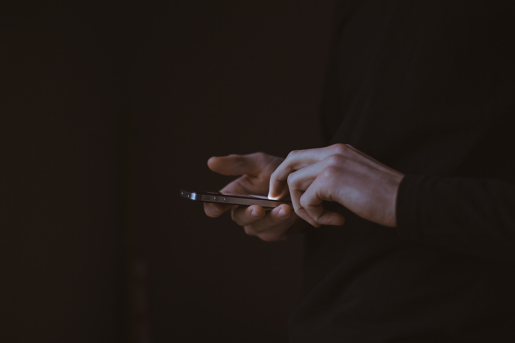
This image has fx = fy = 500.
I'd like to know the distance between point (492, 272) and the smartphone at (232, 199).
251 mm
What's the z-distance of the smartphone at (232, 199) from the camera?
518 mm
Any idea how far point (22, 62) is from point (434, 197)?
578 mm
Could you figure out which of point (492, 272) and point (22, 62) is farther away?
point (22, 62)
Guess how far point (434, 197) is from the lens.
379 mm
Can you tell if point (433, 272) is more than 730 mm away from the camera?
no
